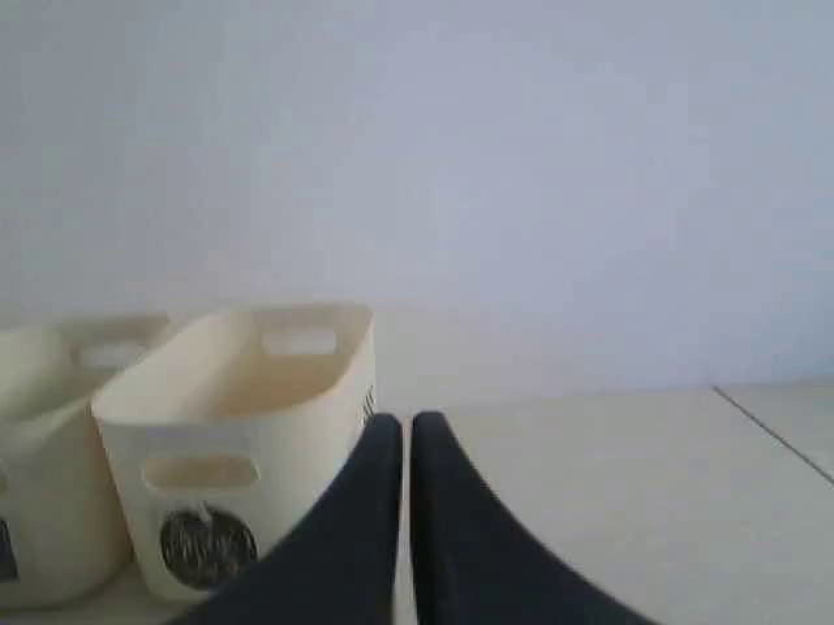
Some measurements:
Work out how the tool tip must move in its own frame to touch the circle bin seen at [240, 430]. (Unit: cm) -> Left 10.6 cm, down 15.6 cm, forward 24.9 cm.
